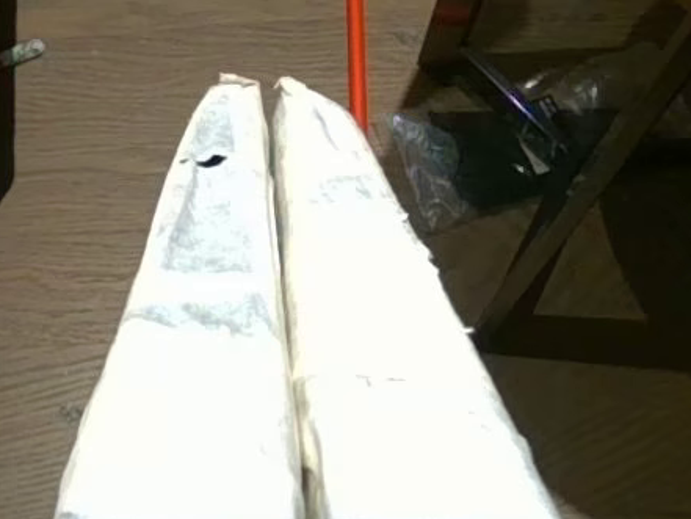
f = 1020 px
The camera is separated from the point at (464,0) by 28.2 inches.
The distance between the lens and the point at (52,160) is 30.8 inches.
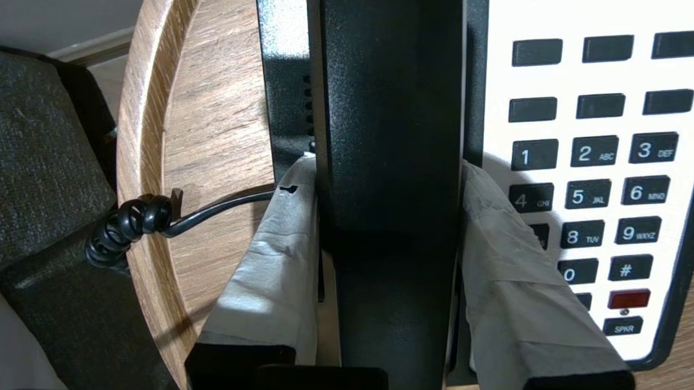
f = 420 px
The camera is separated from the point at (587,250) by 5.9 inches.
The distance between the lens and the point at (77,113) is 26.1 inches.
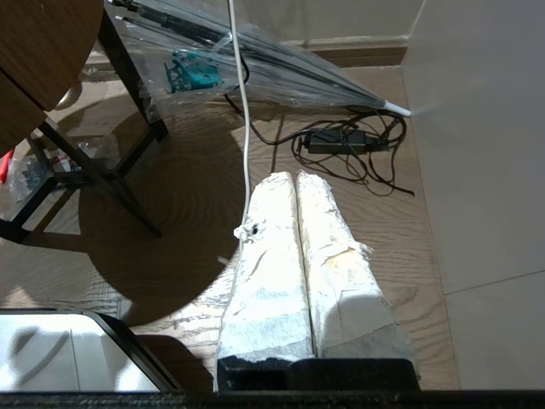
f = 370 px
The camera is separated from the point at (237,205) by 32.9 inches.
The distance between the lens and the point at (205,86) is 32.5 inches.
